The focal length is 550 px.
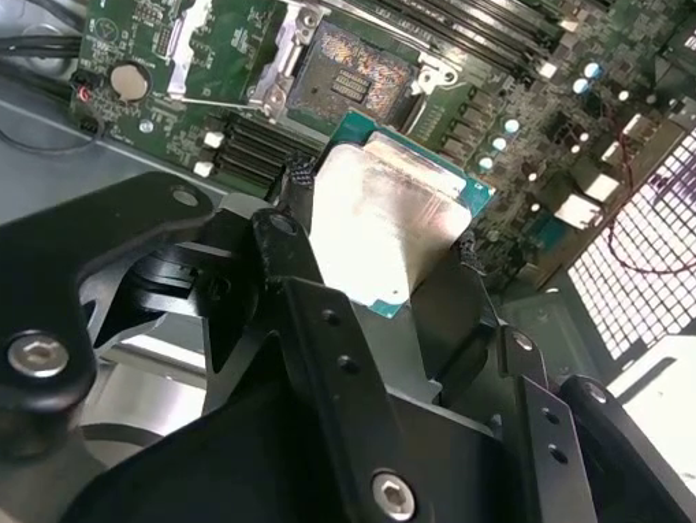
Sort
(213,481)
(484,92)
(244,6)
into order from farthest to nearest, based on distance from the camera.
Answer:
(484,92), (244,6), (213,481)

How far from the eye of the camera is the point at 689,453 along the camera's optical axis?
1.649ft

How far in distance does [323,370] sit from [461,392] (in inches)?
1.97

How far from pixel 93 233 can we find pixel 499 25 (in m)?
0.261

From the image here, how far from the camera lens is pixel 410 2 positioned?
0.907ft

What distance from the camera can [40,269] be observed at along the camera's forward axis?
0.233ft

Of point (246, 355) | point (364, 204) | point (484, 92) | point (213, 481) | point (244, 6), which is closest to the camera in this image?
point (213, 481)

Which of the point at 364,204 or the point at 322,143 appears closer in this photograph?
the point at 364,204

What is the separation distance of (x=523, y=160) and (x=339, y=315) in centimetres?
27.3

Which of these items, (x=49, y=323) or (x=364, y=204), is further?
(x=364, y=204)

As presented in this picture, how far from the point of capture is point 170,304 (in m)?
0.106

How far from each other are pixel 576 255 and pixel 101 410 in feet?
1.088

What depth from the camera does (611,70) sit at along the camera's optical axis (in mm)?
297

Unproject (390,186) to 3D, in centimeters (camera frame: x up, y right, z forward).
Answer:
(1.9, 1.1, 13.8)

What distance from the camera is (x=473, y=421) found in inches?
3.67

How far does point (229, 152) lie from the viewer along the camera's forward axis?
323 millimetres

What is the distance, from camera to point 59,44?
0.982 ft

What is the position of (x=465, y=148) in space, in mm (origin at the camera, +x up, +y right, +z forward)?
(67, 70, 324)

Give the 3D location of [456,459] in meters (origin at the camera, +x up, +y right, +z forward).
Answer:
(-0.029, 0.016, 0.081)

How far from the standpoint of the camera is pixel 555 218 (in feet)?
1.133

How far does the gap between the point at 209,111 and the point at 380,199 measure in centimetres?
20.8

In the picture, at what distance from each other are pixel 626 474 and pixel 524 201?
269 mm

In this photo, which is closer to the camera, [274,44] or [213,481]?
[213,481]
